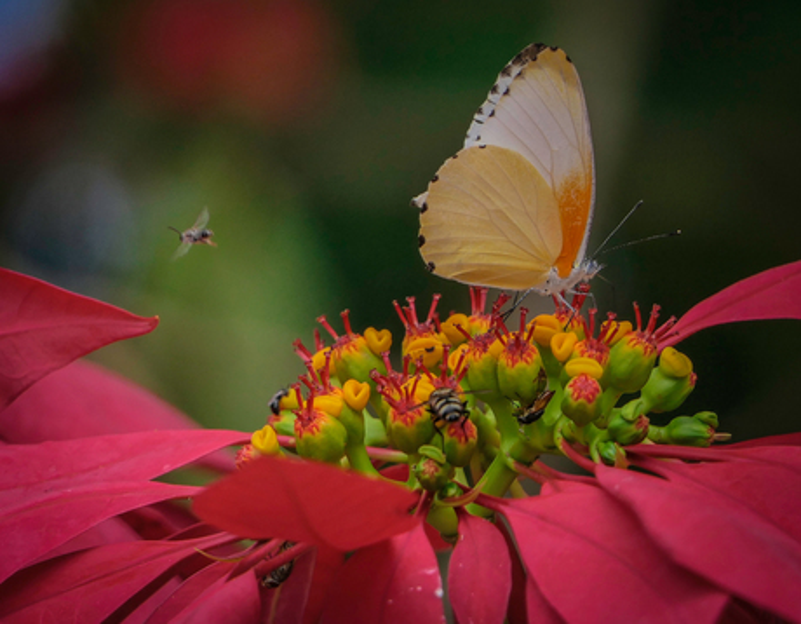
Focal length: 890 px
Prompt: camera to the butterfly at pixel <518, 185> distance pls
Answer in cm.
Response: Approximately 11.7 cm

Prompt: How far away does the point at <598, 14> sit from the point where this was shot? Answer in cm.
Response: Approximately 16.2 cm

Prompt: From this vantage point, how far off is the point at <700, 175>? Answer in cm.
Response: Approximately 15.8 cm

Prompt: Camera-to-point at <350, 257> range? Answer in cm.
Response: Approximately 17.5 cm

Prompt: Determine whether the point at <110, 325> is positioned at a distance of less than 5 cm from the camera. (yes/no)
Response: No

